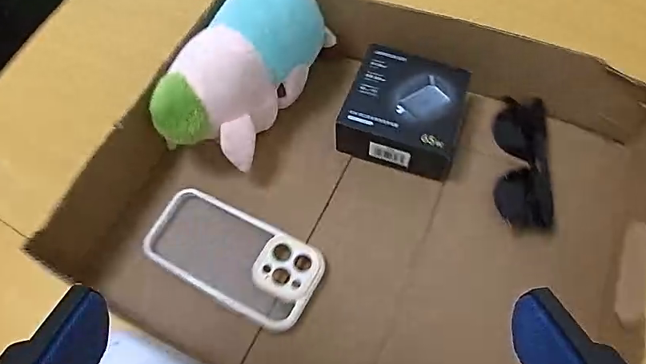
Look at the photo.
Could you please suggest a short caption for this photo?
Assorted items in a cardboard box
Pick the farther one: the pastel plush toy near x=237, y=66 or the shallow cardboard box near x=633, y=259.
pastel plush toy
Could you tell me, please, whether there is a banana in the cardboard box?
No, there is no banana in the box.
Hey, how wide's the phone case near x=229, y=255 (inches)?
3.1
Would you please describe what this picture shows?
An open cardboard box holds a pastel plush toy, a black product box, dark sunglasses and a phone case with a white frame, with dark blue gripper tips at the lower edges.
